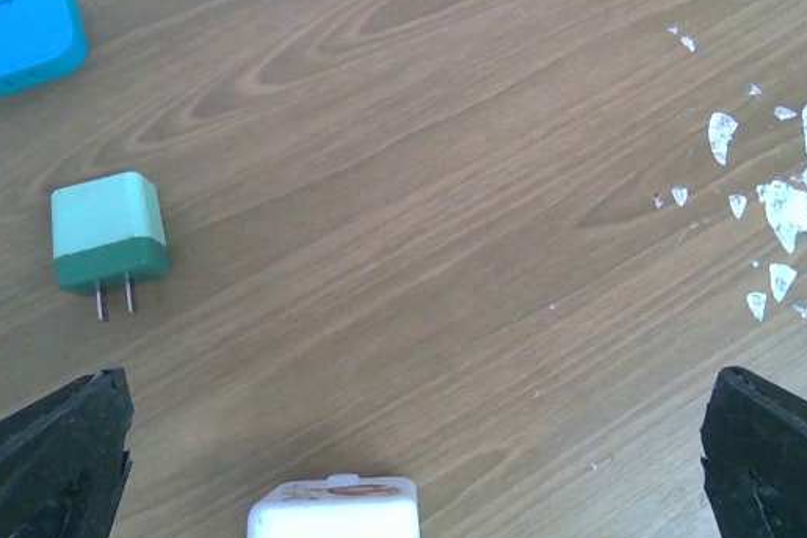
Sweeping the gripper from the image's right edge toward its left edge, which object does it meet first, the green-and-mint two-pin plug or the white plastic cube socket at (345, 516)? the white plastic cube socket
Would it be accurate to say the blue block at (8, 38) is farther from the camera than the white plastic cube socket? yes
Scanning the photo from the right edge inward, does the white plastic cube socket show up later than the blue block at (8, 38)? no
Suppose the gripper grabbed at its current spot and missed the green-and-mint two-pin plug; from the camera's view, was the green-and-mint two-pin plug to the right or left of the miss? left
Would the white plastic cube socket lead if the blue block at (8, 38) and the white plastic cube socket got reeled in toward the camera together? yes
